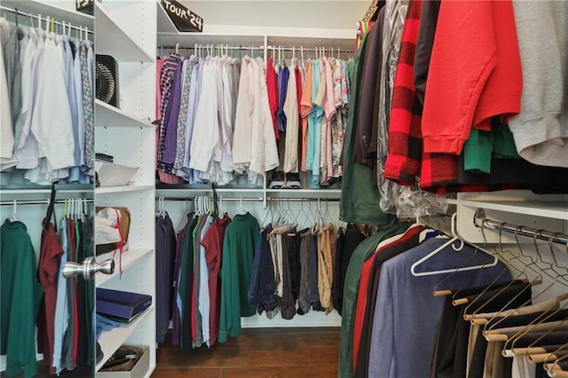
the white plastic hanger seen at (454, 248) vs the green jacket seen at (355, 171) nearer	white plastic hanger
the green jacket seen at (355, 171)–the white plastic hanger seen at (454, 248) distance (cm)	59.8
